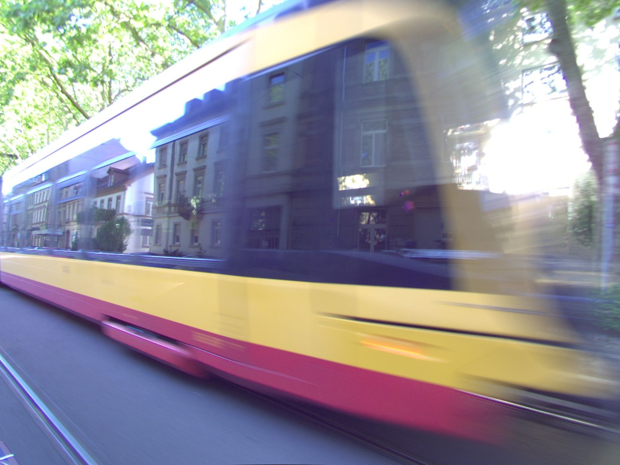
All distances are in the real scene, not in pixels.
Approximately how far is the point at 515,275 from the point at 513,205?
0.32 metres

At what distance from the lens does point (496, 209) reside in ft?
6.46

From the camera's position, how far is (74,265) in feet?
18.2

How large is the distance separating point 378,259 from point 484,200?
0.61 meters

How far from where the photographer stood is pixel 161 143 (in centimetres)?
406

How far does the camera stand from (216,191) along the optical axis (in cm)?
762

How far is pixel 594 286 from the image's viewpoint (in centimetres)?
181

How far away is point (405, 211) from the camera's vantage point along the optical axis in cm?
225

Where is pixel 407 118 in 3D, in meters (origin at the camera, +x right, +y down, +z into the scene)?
(0.52, -0.60, 2.12)

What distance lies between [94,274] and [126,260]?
1.08 meters

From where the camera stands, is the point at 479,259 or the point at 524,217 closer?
the point at 524,217

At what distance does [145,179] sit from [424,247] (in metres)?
5.01

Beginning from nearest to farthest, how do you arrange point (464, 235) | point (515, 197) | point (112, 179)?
point (515, 197) < point (464, 235) < point (112, 179)

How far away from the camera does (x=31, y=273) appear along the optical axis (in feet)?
24.2

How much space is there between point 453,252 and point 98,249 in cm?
472

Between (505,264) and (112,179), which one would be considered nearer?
(505,264)

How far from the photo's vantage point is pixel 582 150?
183cm

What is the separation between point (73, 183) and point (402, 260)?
5637 millimetres

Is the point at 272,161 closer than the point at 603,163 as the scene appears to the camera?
No

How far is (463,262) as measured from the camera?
204 cm

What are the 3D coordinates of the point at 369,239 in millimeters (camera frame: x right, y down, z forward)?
(341, 39, 2286)

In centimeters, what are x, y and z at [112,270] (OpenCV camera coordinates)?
(-244, 46, 459)

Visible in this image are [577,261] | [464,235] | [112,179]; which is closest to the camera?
[577,261]
